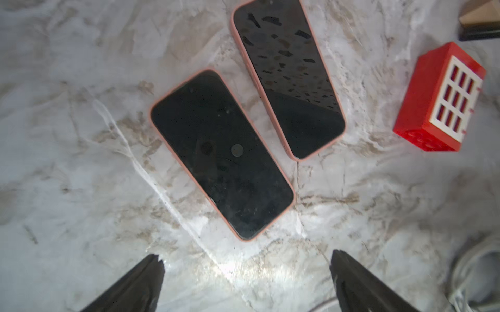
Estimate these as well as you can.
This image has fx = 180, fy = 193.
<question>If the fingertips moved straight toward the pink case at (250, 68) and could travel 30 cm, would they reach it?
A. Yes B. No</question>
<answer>A</answer>
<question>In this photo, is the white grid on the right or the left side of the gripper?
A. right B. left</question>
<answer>A</answer>
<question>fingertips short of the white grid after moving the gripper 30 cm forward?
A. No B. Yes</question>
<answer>A</answer>
